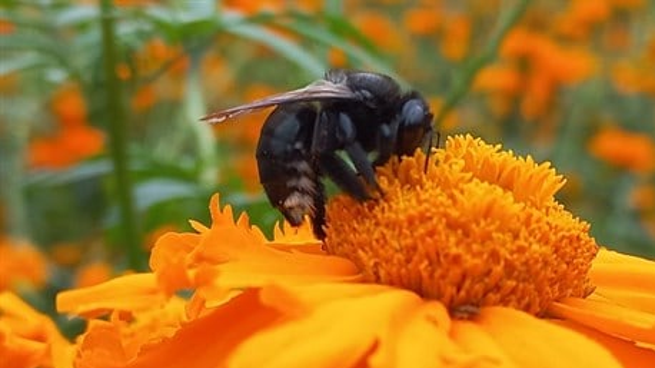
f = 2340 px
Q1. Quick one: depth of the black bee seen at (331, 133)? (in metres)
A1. Seen from the camera, the black bee seen at (331, 133) lies at a depth of 0.172 m.

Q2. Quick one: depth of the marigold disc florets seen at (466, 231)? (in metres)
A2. Seen from the camera, the marigold disc florets seen at (466, 231) lies at a depth of 0.162 m.

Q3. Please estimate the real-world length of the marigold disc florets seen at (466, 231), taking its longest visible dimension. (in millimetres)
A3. Based on the photo, the length of the marigold disc florets seen at (466, 231) is estimated at 19 mm.

